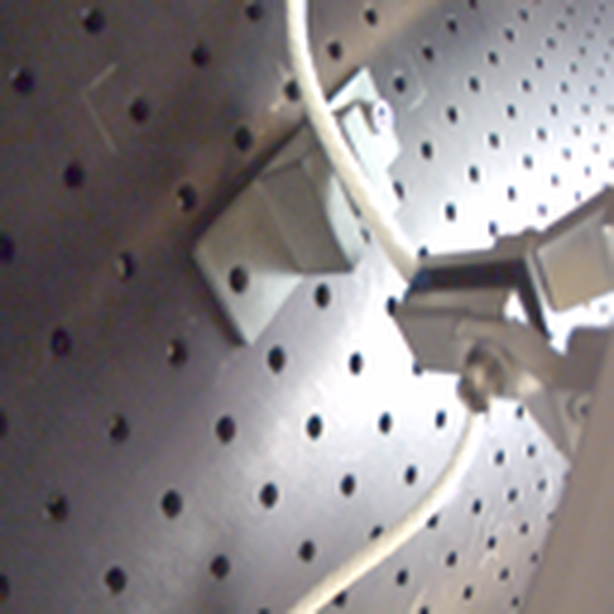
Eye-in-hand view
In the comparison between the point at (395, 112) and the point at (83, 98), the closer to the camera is the point at (83, 98).
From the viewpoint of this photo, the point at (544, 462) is 11.2 inches away.
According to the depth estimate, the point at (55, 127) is 4.9 inches from the camera.
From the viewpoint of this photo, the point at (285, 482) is 6.8 inches away.
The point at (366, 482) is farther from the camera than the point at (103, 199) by 2.4 inches.
